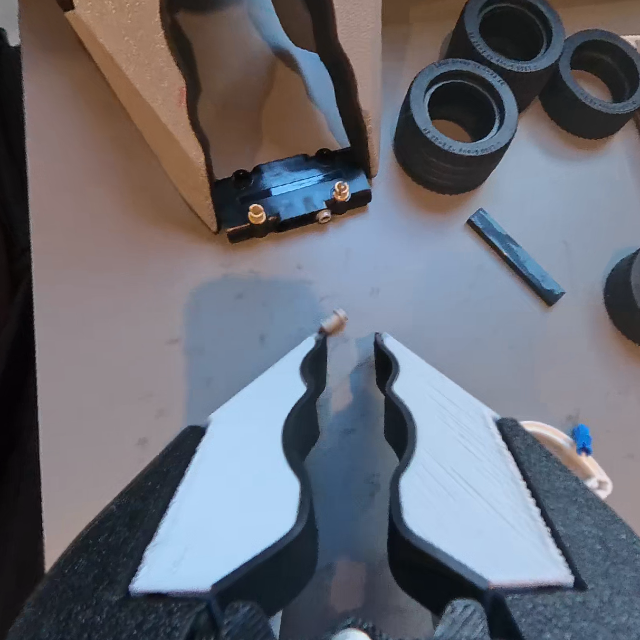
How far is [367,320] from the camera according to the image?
0.160m

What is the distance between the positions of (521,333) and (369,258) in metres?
0.066

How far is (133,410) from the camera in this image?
0.478 ft

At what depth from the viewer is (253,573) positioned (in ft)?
0.200

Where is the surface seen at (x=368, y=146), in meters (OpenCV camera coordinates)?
(0.019, -0.062, 0.166)

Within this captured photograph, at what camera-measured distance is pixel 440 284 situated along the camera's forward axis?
16.7 cm

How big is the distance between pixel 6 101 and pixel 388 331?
0.282 m

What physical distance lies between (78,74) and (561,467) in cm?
21.4

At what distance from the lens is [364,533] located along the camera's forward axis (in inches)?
5.29

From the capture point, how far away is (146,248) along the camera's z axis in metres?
0.165

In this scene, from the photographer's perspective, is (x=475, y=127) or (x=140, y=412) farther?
(x=475, y=127)

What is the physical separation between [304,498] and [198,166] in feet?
0.372

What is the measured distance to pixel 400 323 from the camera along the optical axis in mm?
160

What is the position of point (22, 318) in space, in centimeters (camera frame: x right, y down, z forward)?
(-15.2, 0.2, 23.7)

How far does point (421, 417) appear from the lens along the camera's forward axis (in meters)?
0.094

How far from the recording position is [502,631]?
0.054 metres

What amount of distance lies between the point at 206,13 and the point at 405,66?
0.277ft

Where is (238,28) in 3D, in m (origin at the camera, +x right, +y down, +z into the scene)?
(-0.032, -0.117, 0.199)

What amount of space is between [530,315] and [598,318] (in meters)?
0.029
